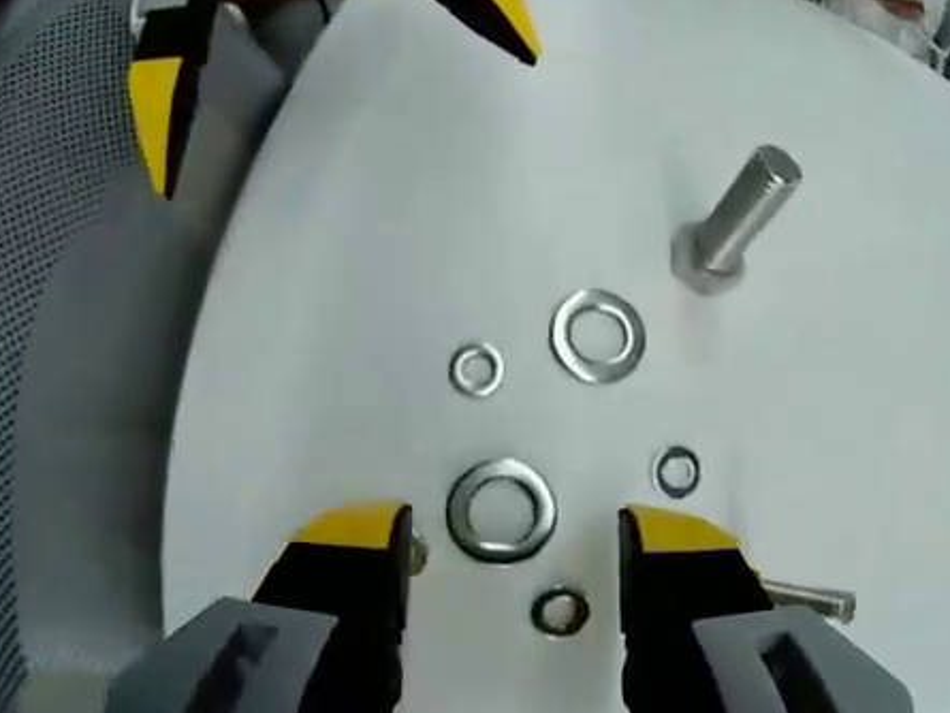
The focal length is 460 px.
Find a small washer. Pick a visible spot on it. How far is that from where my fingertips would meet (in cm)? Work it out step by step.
Where the fingertips would meet: at (508, 522), depth ~ 12.5 cm
Small washer: at (477, 351), depth ~ 16.0 cm
Ahead = object depth - fingertip depth = 16.0 - 12.5 = 3.5 cm
Right of the fingertips ~ -1.0 cm
Down from the fingertips ~ -4.9 cm
Total distance = sqrt(ahead**2 + right**2 + down**2) = sqrt(3.5**2 + (-1.0)**2 + (-4.9)**2) = 6.1 cm
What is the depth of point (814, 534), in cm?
13.3
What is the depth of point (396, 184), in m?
0.191
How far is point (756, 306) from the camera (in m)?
0.173
